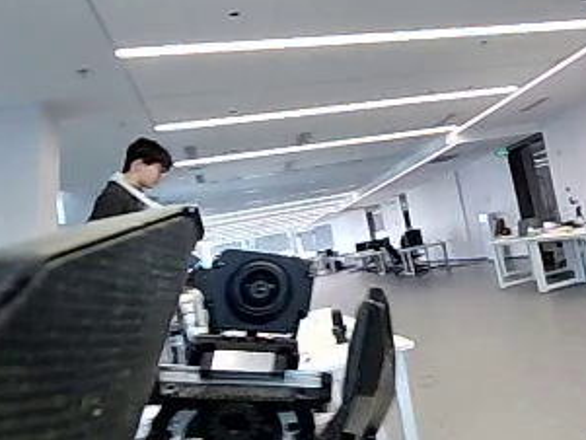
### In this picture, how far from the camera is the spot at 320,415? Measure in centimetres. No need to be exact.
22 cm.

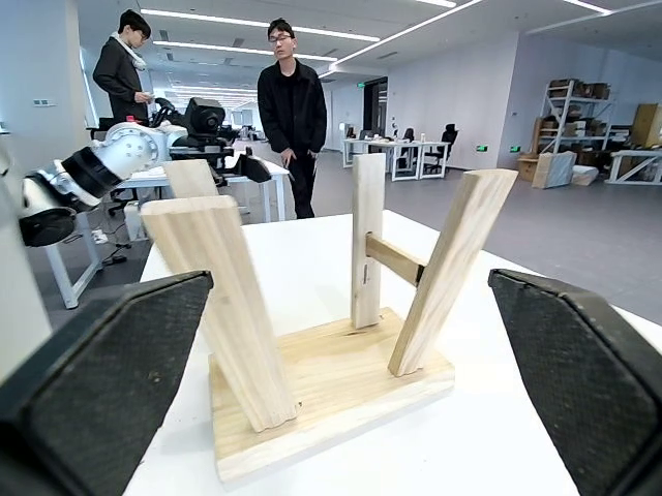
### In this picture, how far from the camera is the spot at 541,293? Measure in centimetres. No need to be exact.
7 cm.

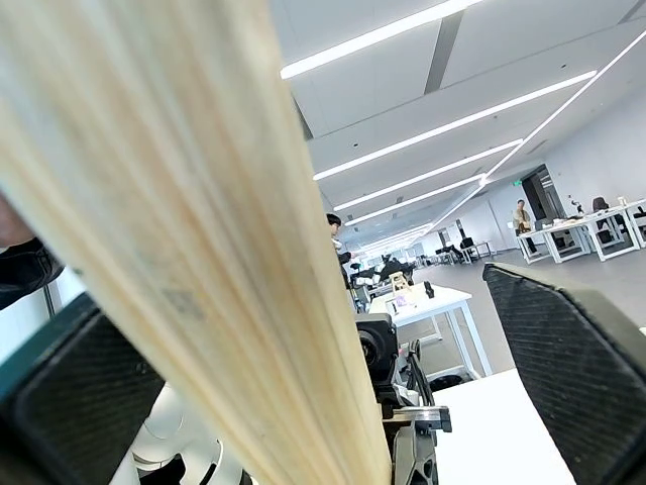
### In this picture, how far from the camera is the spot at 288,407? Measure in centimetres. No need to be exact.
6 cm.

